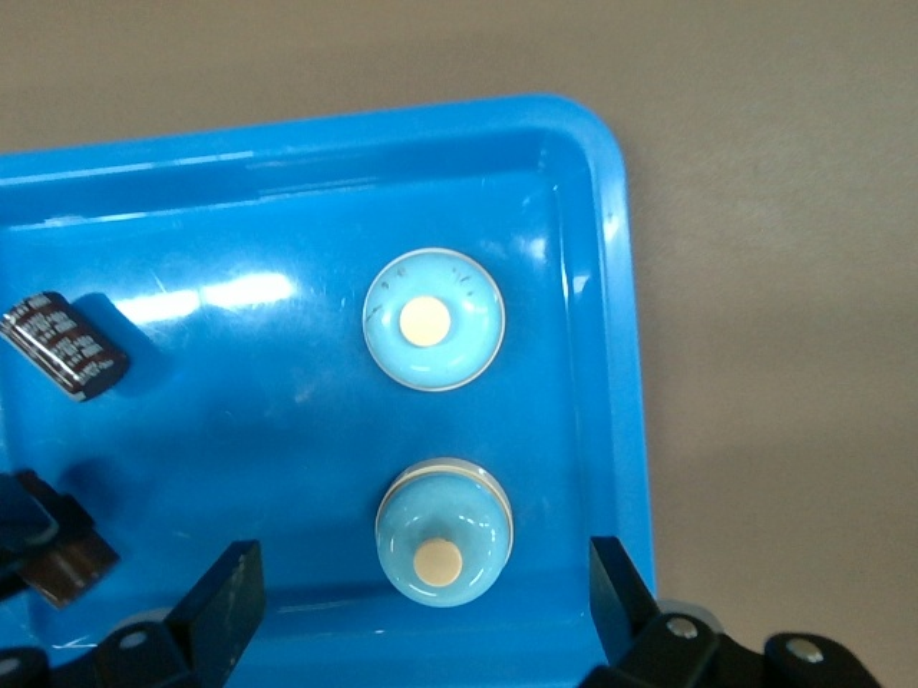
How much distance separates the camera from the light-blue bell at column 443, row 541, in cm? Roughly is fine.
23 centimetres
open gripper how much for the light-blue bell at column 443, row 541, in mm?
59 millimetres
